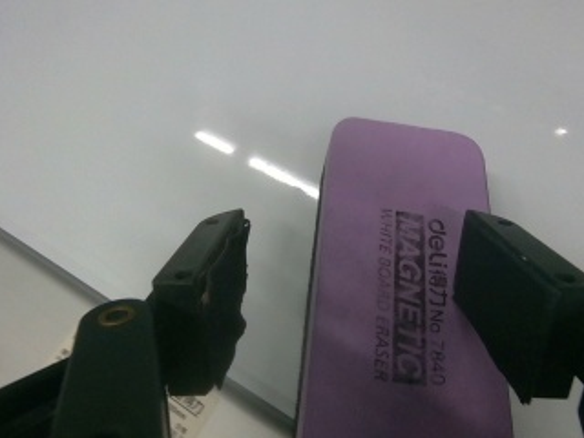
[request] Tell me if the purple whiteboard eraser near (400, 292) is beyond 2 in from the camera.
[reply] yes
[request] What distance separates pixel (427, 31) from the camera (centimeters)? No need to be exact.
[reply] Around 18 cm.
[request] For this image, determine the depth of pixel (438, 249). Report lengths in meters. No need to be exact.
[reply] About 0.11 m from the camera.
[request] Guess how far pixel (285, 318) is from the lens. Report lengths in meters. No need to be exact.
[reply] Estimated at 0.14 m.
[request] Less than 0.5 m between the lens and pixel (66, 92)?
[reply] yes
